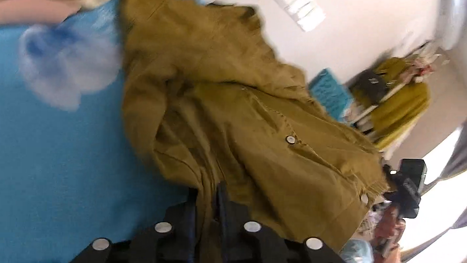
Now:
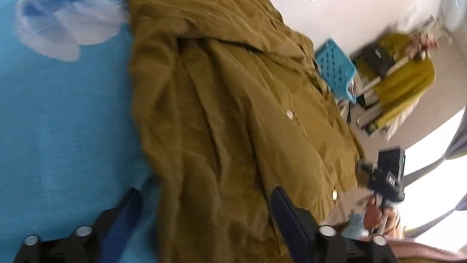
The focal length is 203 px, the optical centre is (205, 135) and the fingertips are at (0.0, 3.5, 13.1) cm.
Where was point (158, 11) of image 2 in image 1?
[148, 55]
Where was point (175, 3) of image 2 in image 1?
[165, 47]
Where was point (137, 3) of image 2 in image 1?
[131, 46]
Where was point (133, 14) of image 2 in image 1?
[127, 56]
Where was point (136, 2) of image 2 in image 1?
[130, 45]
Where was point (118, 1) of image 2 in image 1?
[117, 41]
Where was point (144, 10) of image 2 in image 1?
[136, 53]
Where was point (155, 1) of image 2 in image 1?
[146, 45]
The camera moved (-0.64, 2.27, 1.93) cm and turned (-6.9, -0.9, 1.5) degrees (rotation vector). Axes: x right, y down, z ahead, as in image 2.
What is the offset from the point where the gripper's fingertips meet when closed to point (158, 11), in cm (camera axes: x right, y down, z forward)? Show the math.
Same point in image 1: (148, 55)
Lens distortion: too large to triangulate
Depth ≈ 17.3 cm
Right of the camera ≈ -4.8 cm
Down from the camera ≈ -12.5 cm
Offset = (right, down, depth) - fingertips = (-4.8, -12.5, 17.3) - (0.0, 3.5, 13.1) = (-4.8, -16.0, 4.2) cm
Is that point where the fingertips would close? no
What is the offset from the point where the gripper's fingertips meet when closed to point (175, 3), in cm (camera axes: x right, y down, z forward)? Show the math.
Same point in image 1: (165, 47)
Lens distortion: too large to triangulate
Depth ≈ 18.0 cm
Right of the camera ≈ -3.1 cm
Down from the camera ≈ -14.0 cm
Offset = (right, down, depth) - fingertips = (-3.1, -14.0, 18.0) - (0.0, 3.5, 13.1) = (-3.1, -17.5, 4.9) cm
Is that point where the fingertips would close? no
